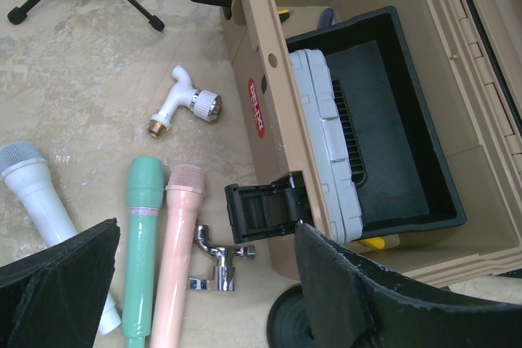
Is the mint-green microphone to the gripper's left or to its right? Left
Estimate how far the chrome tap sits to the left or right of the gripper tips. Right 0.9 centimetres
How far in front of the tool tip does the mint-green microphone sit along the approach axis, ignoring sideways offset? Around 15.2 centimetres
